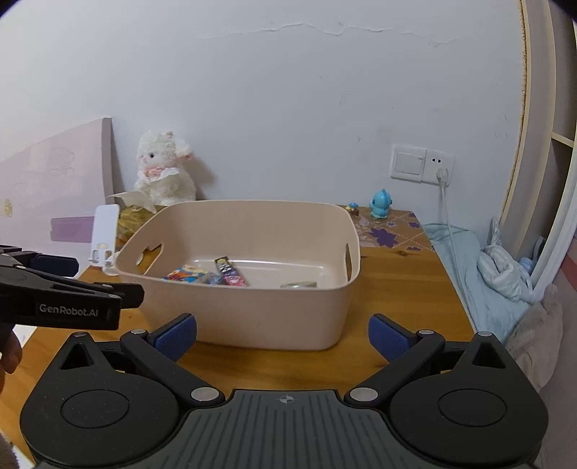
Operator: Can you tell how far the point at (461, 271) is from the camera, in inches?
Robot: About 21.1 inches.
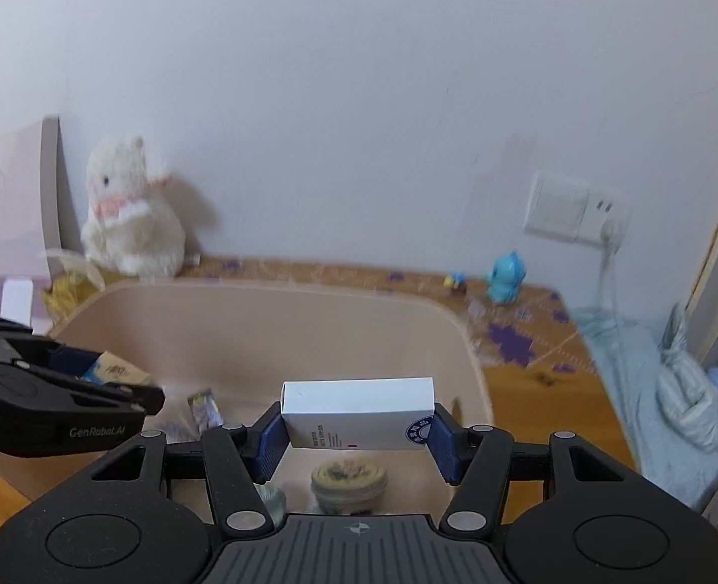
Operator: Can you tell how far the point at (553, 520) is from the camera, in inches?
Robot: About 2.0 inches.
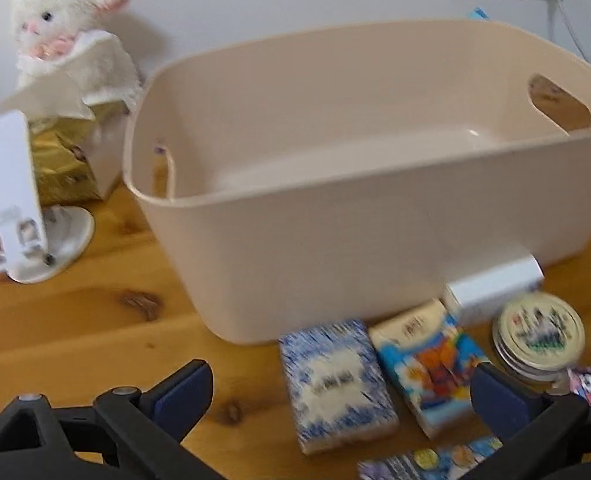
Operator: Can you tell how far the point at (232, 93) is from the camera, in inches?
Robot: About 13.0 inches.
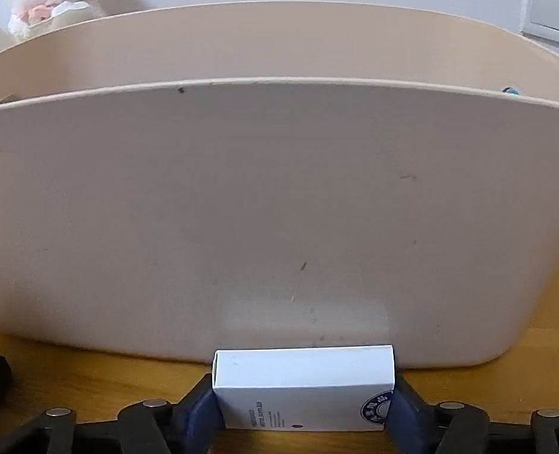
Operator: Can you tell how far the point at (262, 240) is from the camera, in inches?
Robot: About 4.7 inches.
